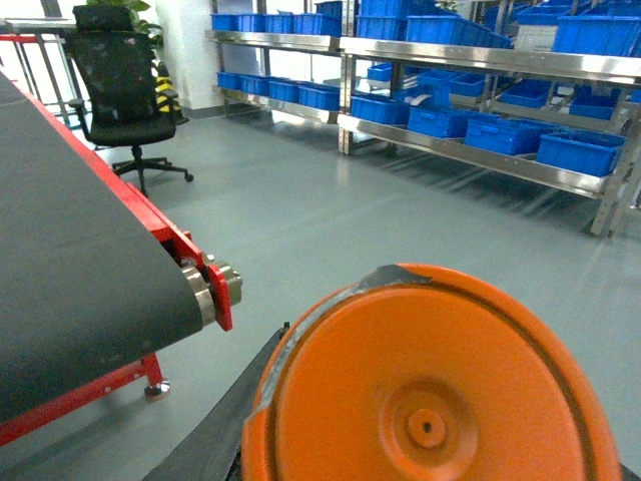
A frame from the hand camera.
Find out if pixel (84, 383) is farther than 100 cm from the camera no
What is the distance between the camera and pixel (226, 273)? roughly 53.8 cm
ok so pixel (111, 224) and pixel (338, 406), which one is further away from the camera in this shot pixel (111, 224)
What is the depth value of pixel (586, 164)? roughly 213.0 cm
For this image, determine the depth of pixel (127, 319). roughly 46.2 cm
